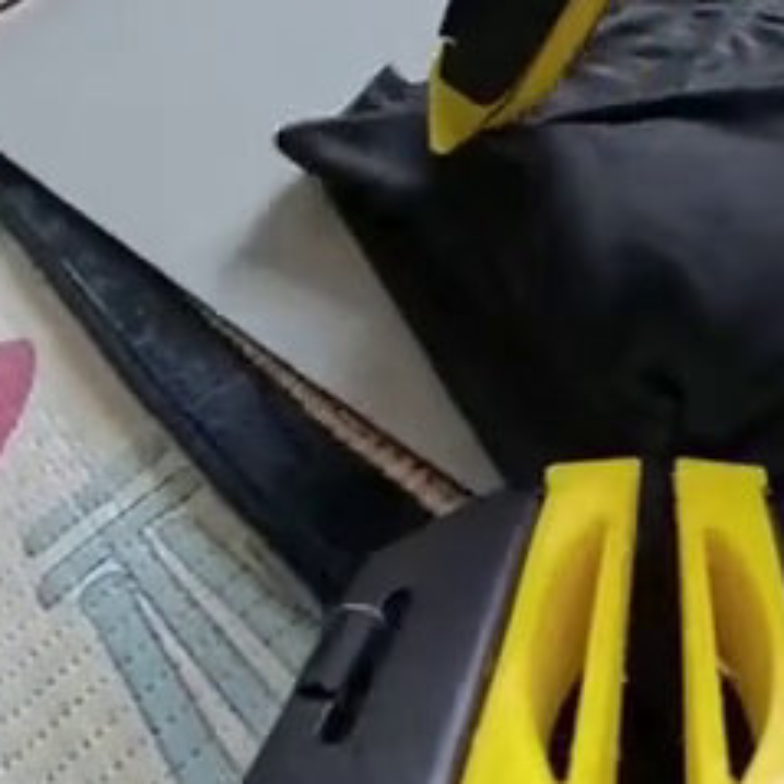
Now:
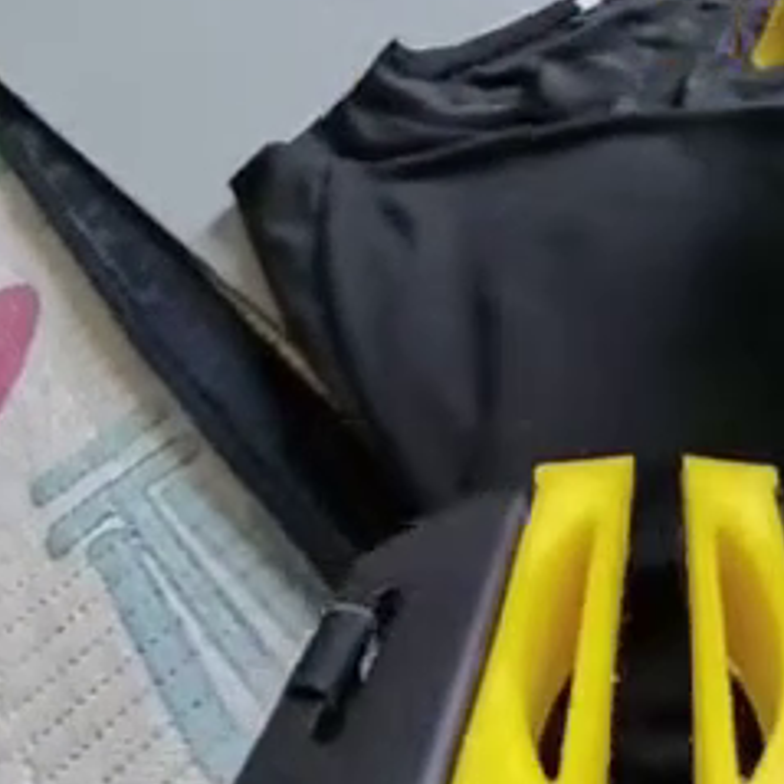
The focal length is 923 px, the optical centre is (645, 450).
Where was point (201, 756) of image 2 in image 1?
out of view
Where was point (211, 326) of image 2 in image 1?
[208, 362]
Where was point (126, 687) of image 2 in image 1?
[121, 738]
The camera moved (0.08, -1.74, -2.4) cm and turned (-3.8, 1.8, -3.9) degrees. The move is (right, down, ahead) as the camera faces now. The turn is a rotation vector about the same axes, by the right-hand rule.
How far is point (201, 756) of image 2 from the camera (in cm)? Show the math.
Match in image 1: out of view, so can't triangulate
Estimated depth ≈ 23.2 cm
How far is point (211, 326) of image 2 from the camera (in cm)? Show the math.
Match in image 1: (208, 362)
Lens distortion: too large to triangulate
Estimated depth ≈ 33.6 cm
